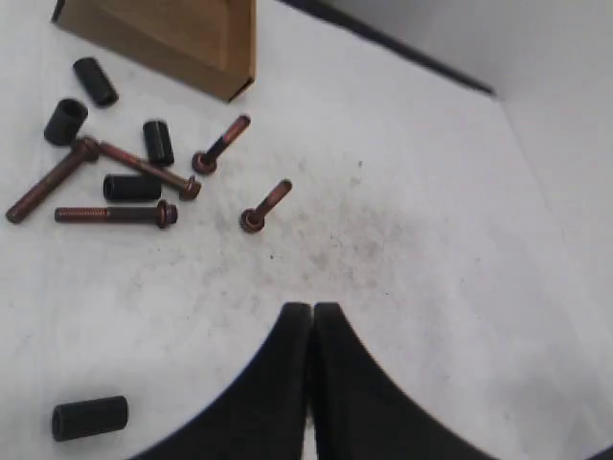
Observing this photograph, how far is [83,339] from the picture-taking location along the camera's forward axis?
26.8 cm

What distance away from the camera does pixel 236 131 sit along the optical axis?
0.34 meters

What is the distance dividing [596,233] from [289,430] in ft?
2.71

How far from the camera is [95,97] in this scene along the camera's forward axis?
1.097 feet

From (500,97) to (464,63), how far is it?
122 millimetres

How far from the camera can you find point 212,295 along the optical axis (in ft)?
1.09

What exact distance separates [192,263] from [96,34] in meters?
0.19

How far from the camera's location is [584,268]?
29.88 inches

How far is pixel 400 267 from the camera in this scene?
48.7cm

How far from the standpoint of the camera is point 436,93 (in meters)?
0.75

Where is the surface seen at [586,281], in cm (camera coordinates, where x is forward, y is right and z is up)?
(75.4, 44.1, -11.3)

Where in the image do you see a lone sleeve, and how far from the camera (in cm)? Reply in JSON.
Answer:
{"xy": [89, 417], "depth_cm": 24.0}

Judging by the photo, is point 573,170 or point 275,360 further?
point 573,170

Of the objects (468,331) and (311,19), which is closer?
(468,331)

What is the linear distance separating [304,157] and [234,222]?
12.4 centimetres

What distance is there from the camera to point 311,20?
59.4cm

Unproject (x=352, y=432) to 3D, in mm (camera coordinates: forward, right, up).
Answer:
(64, 6, -30)

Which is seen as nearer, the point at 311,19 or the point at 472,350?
the point at 472,350
